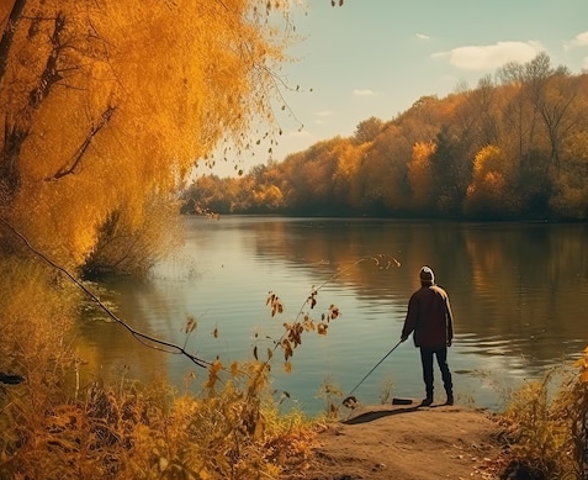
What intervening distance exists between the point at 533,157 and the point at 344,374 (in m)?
59.4

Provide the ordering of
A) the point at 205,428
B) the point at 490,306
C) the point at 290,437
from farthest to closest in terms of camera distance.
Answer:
the point at 490,306
the point at 290,437
the point at 205,428

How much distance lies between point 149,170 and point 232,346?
711 cm

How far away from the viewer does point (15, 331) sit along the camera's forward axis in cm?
1112

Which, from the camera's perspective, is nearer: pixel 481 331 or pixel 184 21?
pixel 184 21

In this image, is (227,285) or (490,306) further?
(227,285)

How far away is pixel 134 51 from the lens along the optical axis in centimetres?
978

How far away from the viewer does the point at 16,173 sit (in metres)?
12.0

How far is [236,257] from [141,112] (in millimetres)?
33060

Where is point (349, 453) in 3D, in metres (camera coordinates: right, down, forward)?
(0.55, 2.12, 7.29)

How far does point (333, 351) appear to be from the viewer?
1804 centimetres

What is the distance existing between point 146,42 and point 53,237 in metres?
5.04

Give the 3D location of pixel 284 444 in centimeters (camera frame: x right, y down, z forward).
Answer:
(-10, 211, 761)

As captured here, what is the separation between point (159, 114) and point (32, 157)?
2720mm

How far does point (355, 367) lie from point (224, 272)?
65.9ft

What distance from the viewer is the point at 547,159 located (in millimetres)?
68568

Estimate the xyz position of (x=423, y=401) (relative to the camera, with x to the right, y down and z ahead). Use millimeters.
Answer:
(1925, 2399, 10862)

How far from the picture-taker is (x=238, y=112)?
433 inches

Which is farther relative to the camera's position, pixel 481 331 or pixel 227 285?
pixel 227 285

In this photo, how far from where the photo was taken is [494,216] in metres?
75.9

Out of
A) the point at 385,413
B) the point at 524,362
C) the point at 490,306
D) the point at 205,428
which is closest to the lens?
the point at 205,428

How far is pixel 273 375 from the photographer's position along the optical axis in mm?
14748

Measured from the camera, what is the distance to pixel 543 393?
8.23 meters
